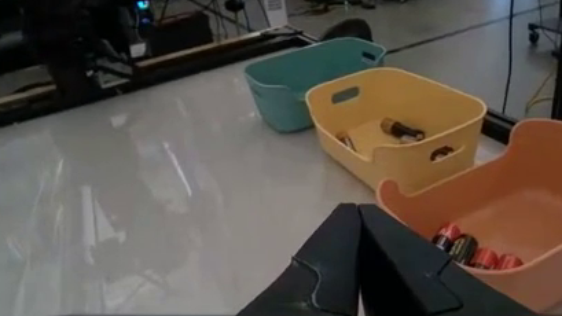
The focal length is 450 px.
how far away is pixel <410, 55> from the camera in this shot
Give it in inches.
119.3 inches
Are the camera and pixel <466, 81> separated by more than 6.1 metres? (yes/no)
no
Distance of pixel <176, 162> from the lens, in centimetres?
48.2 centimetres
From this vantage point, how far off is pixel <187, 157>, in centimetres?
48.7 centimetres
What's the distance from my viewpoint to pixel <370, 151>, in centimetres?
42.2 centimetres
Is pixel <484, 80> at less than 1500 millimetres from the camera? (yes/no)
no
